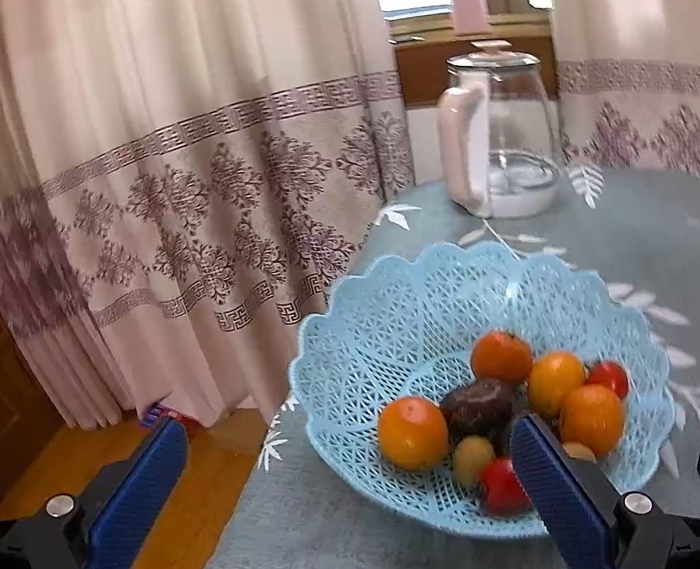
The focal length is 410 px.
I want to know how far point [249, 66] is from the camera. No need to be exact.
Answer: 62 centimetres
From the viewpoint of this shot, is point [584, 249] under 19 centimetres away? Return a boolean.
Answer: False
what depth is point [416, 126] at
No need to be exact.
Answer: 68 centimetres
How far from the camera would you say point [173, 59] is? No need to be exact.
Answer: 61 centimetres
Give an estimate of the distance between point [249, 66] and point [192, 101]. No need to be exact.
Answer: 13 centimetres
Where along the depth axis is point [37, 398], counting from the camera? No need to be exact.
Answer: 124 centimetres
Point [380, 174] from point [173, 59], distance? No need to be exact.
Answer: 44 centimetres
